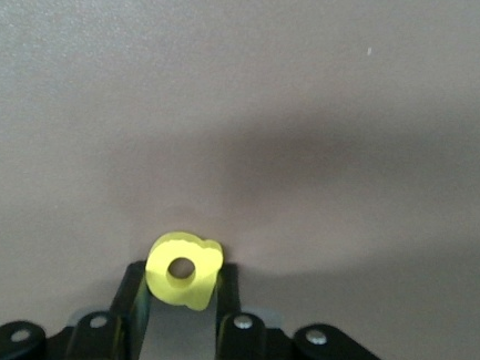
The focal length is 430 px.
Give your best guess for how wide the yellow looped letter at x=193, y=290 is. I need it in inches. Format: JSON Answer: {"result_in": 1.0}
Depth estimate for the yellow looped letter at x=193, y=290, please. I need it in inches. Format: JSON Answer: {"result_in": 5.8}
